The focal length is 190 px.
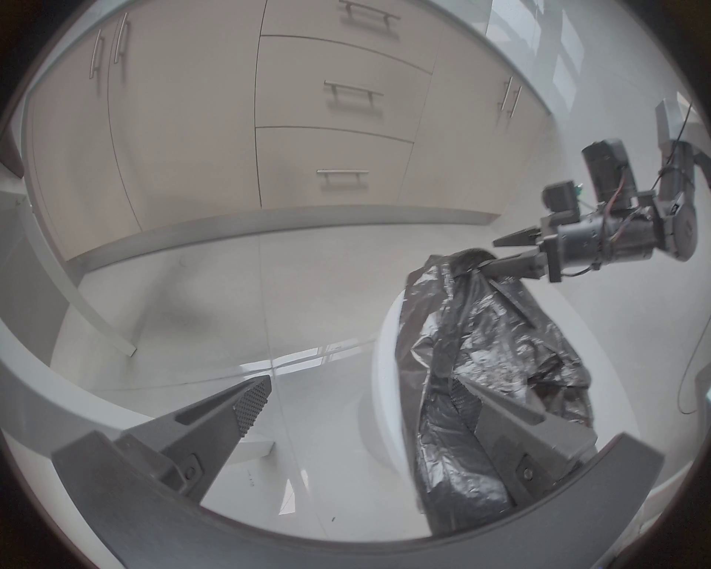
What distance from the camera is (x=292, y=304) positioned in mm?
434

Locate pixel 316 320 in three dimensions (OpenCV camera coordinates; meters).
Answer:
(-0.087, 0.077, 0.415)

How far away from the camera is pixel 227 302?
403 mm

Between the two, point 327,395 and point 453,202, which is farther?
point 453,202

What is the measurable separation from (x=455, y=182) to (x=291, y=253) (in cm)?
68.3

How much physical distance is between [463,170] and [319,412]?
897 mm

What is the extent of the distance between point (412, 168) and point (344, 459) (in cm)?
76.8

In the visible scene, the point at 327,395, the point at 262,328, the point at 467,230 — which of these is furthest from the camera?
the point at 467,230

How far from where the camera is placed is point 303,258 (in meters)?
0.550

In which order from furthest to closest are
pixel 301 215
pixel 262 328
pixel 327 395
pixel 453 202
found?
pixel 453 202, pixel 301 215, pixel 262 328, pixel 327 395

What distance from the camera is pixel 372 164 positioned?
516 mm

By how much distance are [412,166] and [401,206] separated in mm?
192

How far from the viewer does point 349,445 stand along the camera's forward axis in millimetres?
258

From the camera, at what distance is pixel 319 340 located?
38.4 cm

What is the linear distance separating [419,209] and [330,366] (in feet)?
2.377

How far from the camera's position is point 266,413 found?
27.3 centimetres

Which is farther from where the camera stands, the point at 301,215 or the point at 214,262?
the point at 301,215

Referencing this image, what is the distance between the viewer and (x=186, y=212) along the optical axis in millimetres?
397

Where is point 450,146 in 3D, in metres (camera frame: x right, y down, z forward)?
(0.331, -0.484, 0.536)

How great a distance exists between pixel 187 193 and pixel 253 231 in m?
0.247

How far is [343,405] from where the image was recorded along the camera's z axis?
30.4 cm

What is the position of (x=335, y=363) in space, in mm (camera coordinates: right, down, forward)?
(-39, 152, 355)

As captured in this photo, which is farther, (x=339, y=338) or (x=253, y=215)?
(x=253, y=215)
